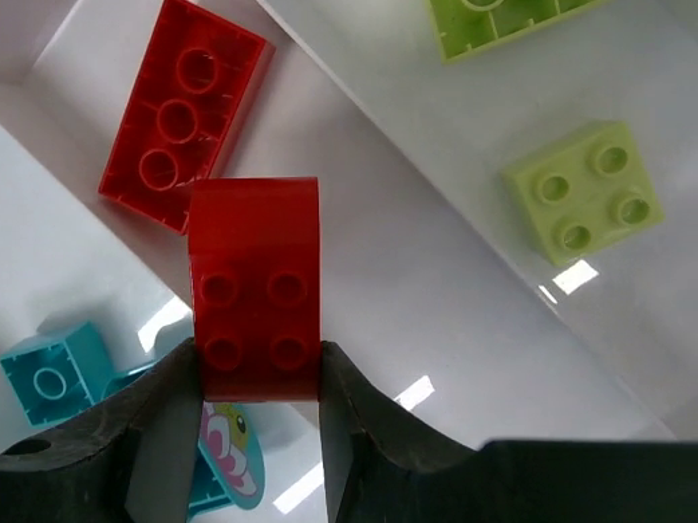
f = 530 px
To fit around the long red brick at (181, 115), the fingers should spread 3.3 cm.
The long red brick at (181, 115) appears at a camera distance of 16.1 cm.
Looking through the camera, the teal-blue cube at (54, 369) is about 19.3 cm away.
